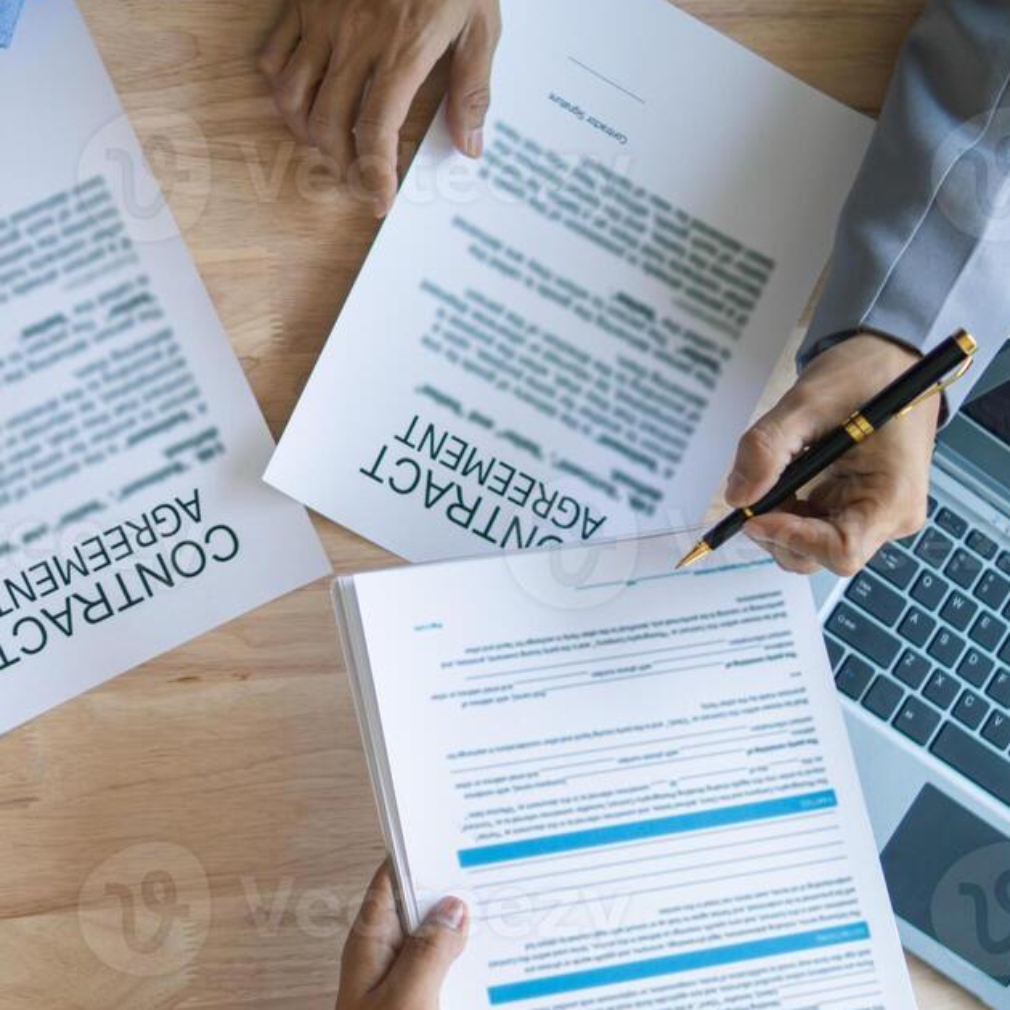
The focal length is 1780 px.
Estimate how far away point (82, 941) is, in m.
0.71
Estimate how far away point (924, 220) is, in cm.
69.7
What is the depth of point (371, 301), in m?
0.73
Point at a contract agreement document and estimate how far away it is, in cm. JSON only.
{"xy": [29, 418], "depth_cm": 71.0}
